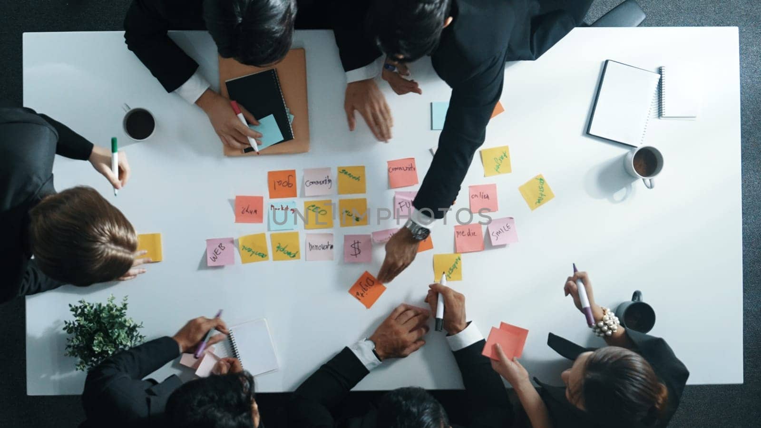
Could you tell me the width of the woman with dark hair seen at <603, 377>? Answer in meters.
0.46 m.
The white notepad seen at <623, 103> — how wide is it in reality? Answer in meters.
0.15 m.
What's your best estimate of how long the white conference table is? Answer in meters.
1.75 m.
